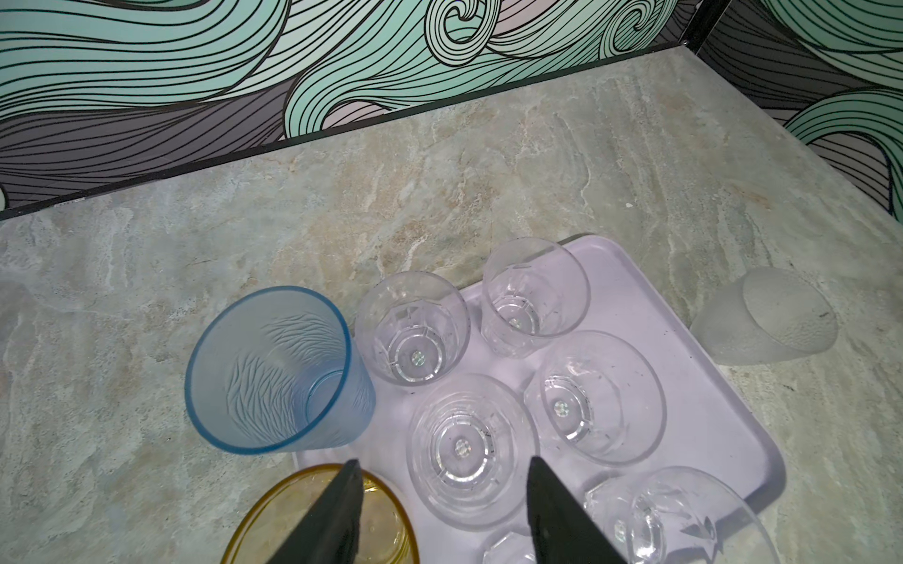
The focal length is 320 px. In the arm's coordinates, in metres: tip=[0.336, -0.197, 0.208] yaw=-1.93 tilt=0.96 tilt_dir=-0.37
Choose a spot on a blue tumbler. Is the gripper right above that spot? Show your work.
Blue tumbler: pixel (277, 379)
Going straight down, the gripper lands at: (439, 473)
Gap right in the picture: about -0.122 m
Gap up in the picture: about 0.060 m
Picture right, in the arm's axes = (cos(yaw), sin(yaw)) = (cos(-1.93), sin(-1.93)) = (-0.352, -0.936)
Picture up, in the arm's axes = (-sin(yaw), cos(yaw)) = (0.936, -0.352)
Move = gap right * picture right + gap up * picture up = -0.122 * (-0.352, -0.936) + 0.060 * (0.936, -0.352) = (0.099, 0.093) m
Goal = tip + move = (0.336, -0.197) + (0.099, 0.093) = (0.435, -0.104) m
Length of the move = sqrt(0.099^2 + 0.093^2) = 0.136 m
Lined up (within 0.02 m)? 0.136 >= 0.02, so no
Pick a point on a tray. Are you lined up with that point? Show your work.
Tray: pixel (716, 439)
Going straight down, the gripper lands at: (439, 473)
Gap right in the picture: about 0.252 m
Gap up in the picture: about 0.022 m
Picture right, in the arm's axes = (cos(yaw), sin(yaw)) = (cos(-1.93), sin(-1.93)) = (-0.352, -0.936)
Picture up, in the arm's axes = (-sin(yaw), cos(yaw)) = (0.936, -0.352)
Move = gap right * picture right + gap up * picture up = 0.252 * (-0.352, -0.936) + 0.022 * (0.936, -0.352) = (-0.068, -0.244) m
Goal = tip + move = (0.336, -0.197) + (-0.068, -0.244) = (0.268, -0.441) m
Length of the move = sqrt((-0.068)^2 + (-0.244)^2) = 0.253 m
Lined up (within 0.02 m)? 0.253 >= 0.02, so no
